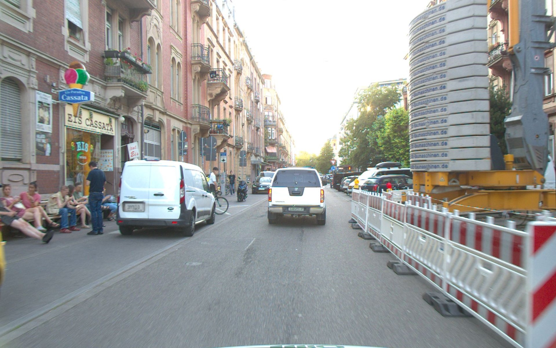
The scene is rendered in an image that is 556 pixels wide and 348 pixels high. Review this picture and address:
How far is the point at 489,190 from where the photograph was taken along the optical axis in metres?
12.2

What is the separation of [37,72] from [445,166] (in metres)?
10.9

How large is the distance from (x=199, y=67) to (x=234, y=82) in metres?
17.2

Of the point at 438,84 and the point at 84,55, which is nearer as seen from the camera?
the point at 438,84

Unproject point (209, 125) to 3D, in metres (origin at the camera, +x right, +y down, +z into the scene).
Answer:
(-4.60, -2.74, 29.57)

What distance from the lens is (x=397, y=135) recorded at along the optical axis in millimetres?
47851

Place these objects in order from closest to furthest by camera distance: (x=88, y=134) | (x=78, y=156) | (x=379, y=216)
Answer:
(x=379, y=216)
(x=88, y=134)
(x=78, y=156)

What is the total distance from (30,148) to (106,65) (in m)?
5.41

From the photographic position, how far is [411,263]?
7.45 m

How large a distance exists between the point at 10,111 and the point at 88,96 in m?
2.08

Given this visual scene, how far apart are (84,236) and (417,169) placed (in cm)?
881

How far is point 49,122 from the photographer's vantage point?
1288 centimetres

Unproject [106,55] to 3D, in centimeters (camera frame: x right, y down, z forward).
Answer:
(-615, -385, 1631)

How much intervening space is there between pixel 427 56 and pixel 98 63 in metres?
10.8

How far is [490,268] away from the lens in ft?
15.6

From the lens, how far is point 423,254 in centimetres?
689

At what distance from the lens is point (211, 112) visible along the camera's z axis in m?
34.1

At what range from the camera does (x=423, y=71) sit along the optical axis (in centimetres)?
1246

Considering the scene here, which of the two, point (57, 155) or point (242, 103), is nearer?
point (57, 155)

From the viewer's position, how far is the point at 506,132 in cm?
1376

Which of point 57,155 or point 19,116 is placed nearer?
point 19,116

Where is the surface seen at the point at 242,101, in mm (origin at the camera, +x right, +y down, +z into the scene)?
(-4395, -7237, 51439)

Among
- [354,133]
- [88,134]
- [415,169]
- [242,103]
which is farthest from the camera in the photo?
[354,133]
